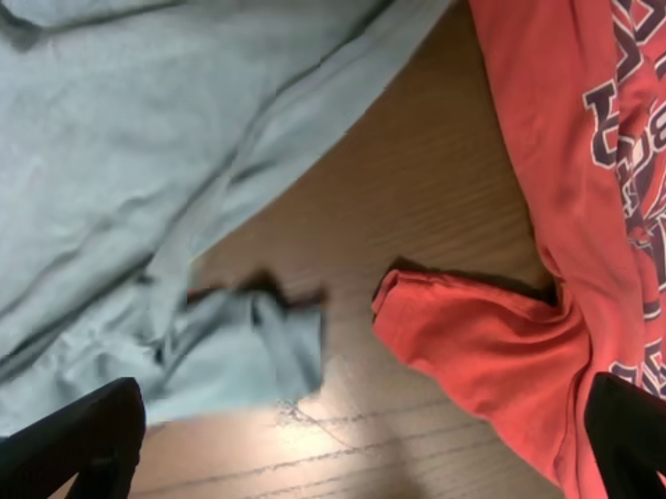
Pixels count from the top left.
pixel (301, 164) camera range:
10.4 inches
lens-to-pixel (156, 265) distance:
10.9 inches
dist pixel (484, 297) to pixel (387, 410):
3.8 inches
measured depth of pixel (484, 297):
10.7 inches
